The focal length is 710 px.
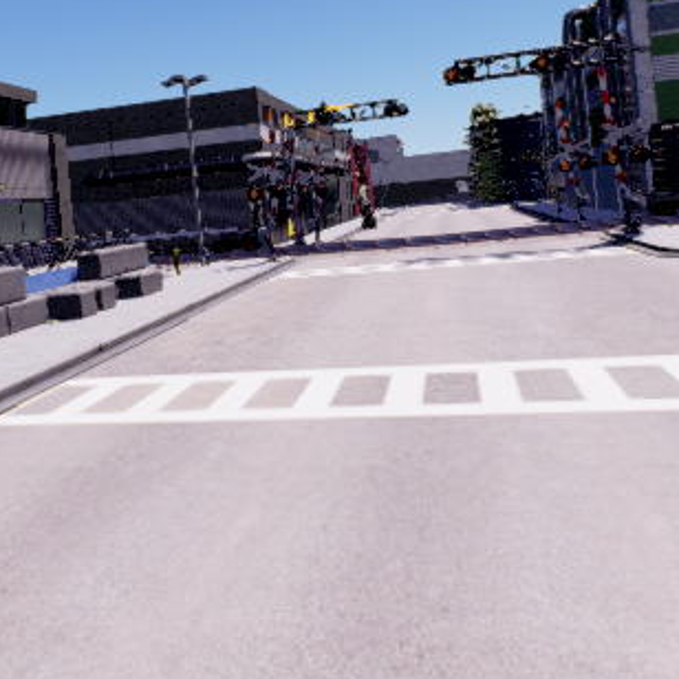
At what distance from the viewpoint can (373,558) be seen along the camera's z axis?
6666 millimetres

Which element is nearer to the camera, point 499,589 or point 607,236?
point 499,589

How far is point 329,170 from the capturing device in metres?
65.3

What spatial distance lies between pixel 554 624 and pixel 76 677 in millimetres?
3359

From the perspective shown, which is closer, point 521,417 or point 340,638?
point 340,638

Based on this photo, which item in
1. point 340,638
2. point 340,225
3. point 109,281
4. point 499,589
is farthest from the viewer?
point 340,225

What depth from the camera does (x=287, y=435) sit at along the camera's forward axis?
394 inches

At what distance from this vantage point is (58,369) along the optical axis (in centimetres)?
1462

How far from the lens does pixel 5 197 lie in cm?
2280

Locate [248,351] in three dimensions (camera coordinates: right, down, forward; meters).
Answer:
(-2.05, 0.16, 15.64)

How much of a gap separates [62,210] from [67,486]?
65.4 feet

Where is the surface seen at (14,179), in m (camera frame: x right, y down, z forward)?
(-11.46, -5.59, 23.26)

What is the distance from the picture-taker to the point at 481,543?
6818 millimetres

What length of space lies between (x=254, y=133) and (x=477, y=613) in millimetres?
43353

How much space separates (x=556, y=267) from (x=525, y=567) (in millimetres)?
20315

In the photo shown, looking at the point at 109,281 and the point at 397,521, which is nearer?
the point at 397,521

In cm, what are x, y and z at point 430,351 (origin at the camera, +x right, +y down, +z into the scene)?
(171, 11, 1424)

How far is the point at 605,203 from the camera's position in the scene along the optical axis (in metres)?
55.8

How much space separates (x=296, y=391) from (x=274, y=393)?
0.37m

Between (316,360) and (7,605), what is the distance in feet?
28.0

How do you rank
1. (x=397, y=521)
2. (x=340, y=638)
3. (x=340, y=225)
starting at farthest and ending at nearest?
(x=340, y=225) > (x=397, y=521) > (x=340, y=638)

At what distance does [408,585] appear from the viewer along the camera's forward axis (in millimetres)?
6232

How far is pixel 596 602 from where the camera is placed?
5.87 metres
